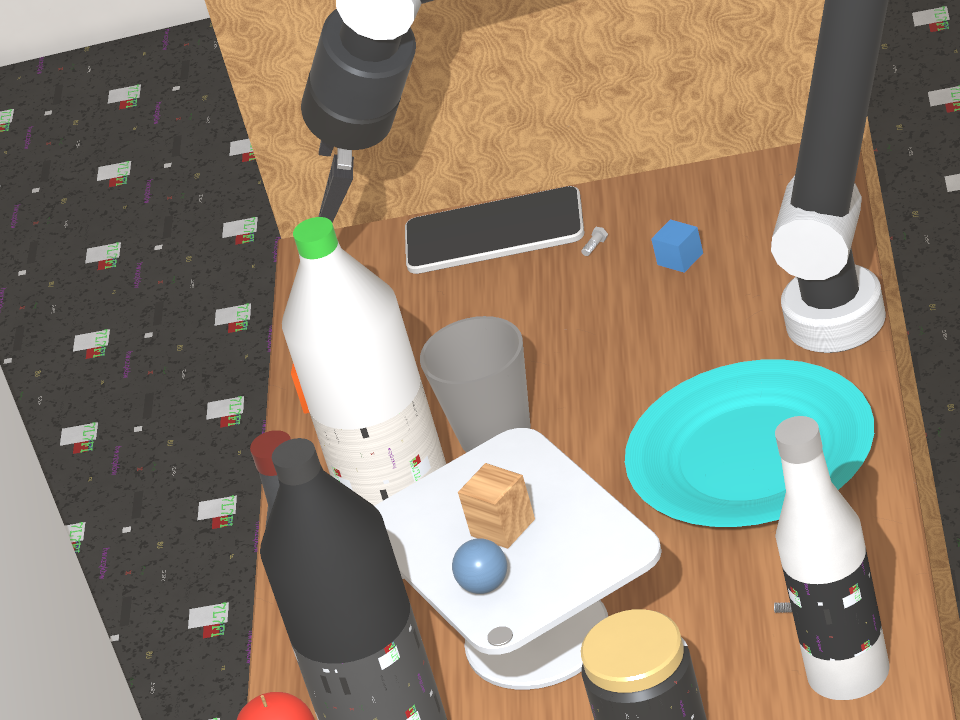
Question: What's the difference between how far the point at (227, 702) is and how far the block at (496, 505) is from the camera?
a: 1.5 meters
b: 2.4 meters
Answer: a

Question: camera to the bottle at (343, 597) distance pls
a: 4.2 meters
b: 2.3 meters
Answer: b

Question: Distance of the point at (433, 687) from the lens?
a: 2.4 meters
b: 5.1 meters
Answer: a

